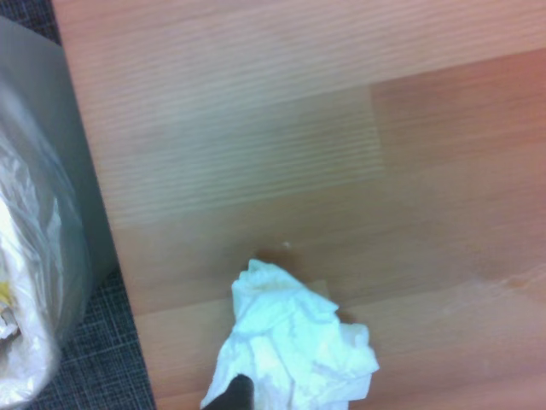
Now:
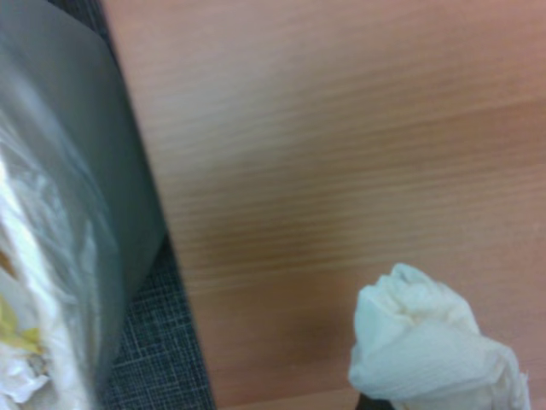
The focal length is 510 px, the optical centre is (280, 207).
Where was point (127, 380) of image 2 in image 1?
[112, 370]
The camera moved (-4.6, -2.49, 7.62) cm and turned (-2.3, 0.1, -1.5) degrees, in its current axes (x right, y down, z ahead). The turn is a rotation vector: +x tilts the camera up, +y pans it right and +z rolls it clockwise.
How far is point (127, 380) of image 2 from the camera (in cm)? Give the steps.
In image 1: (112, 370)
Lens distortion: small
With the camera's turn undone = (112, 370) rotated by (2.3, -0.1, 1.5) degrees = (109, 343)
Parallax in y = 343 - 380 = -37 px
Pixels from centre = 343 - 207 = 136 px
Depth = (focal length * move down - pixels from centre * move ahead) / parallax = (510 * (-2.49) - 136 * 7.62) / (-37) = (-1269.9 - 1036.32) / (-37) = -2306.22 / (-37) = 62.3 cm
